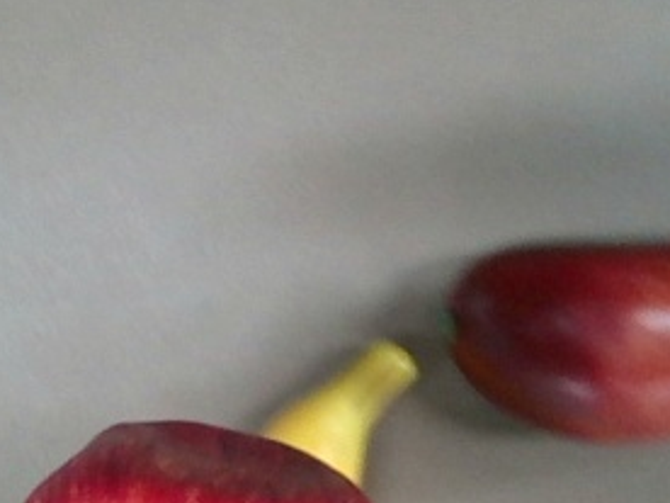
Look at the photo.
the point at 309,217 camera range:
0.336 m
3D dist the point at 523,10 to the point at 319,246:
0.107 m
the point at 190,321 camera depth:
0.336 m
